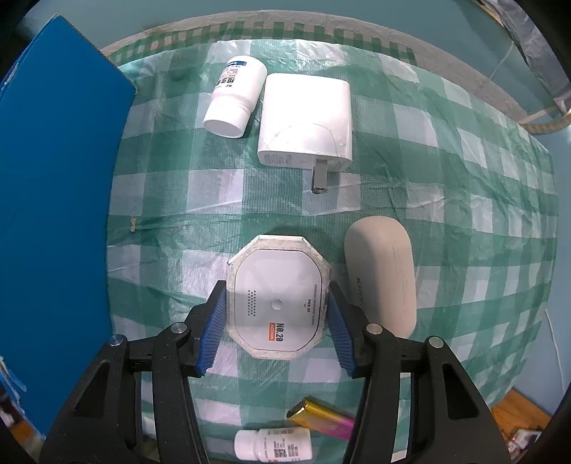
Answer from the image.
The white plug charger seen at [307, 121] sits 0.10 m from the camera.
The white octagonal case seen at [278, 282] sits 0.10 m from the camera.
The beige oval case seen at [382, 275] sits 0.09 m from the camera.
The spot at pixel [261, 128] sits 0.10 m from the camera.
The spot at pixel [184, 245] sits 0.13 m from the camera.
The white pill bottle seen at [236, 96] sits 0.10 m from the camera.
